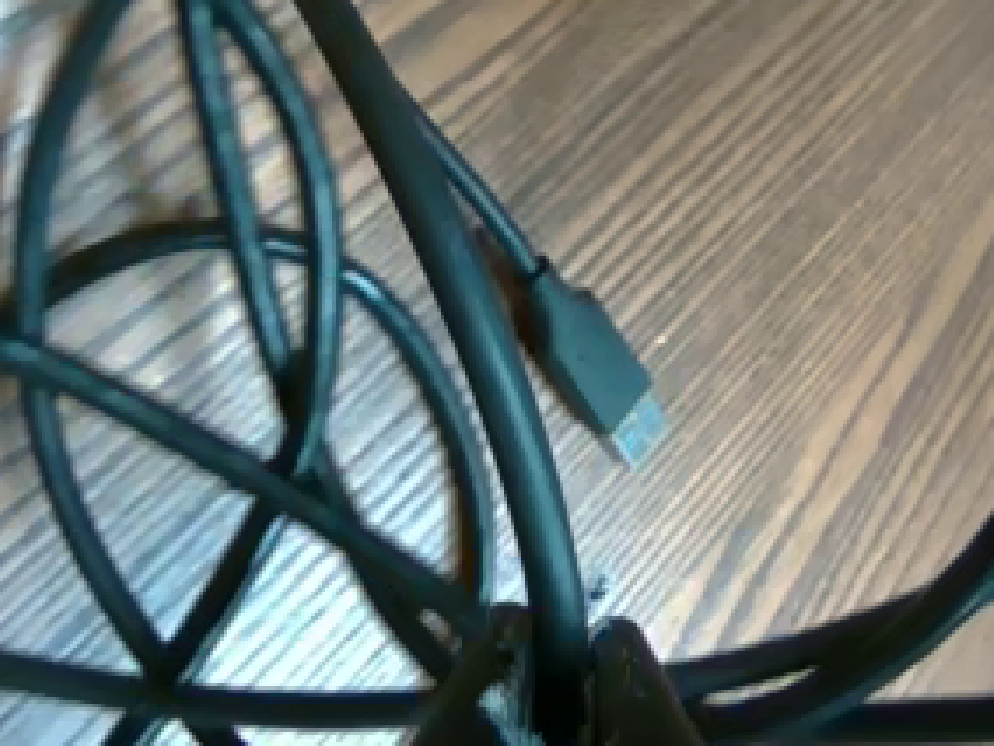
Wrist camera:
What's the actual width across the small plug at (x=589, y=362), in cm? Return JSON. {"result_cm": 1.6}
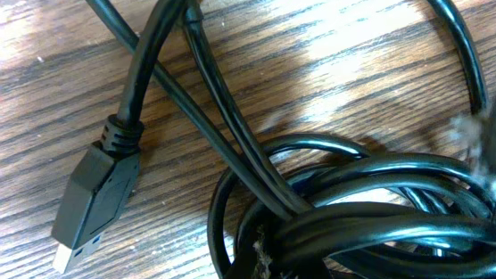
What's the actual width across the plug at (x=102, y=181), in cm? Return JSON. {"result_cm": 1.7}
